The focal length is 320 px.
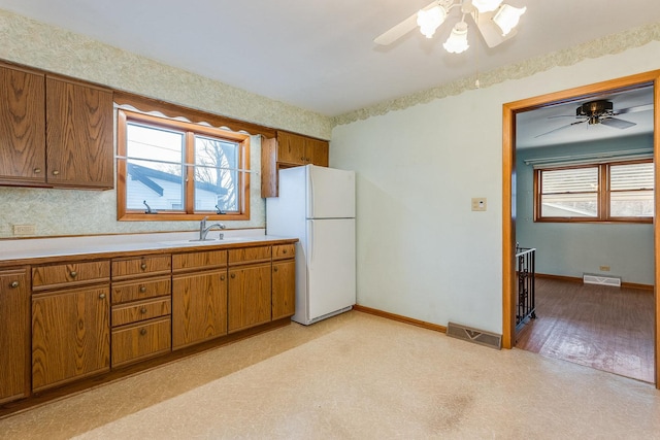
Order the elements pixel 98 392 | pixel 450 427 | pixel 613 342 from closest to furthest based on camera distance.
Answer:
pixel 450 427, pixel 98 392, pixel 613 342

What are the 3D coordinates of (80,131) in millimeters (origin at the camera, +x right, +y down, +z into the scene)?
(-1719, -612, 2189)

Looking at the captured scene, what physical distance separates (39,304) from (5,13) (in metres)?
1.76

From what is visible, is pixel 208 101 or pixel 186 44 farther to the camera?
pixel 208 101

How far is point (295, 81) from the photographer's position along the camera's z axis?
2.95m

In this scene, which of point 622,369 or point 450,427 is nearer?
point 450,427

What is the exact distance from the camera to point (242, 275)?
9.30 feet

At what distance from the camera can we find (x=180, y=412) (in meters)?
1.83

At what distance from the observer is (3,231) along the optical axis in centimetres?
210

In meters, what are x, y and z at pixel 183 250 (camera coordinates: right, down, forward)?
(-1.13, 0.24, 2.44)

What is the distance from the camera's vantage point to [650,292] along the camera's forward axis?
460 cm

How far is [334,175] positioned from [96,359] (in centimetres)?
251

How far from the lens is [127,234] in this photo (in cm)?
264

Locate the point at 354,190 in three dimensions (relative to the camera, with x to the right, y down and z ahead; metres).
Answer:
(0.28, -0.35, 3.71)

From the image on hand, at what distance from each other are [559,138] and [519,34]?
3.71 m

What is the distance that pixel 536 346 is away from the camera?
2738 mm

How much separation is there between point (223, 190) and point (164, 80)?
1175 mm

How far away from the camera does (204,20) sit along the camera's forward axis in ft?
6.63

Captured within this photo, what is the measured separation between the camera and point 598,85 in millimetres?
2268

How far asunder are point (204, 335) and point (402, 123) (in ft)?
9.05

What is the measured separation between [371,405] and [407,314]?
1.55m

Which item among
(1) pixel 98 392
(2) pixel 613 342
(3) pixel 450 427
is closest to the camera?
(3) pixel 450 427

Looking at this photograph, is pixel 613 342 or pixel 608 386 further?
pixel 613 342
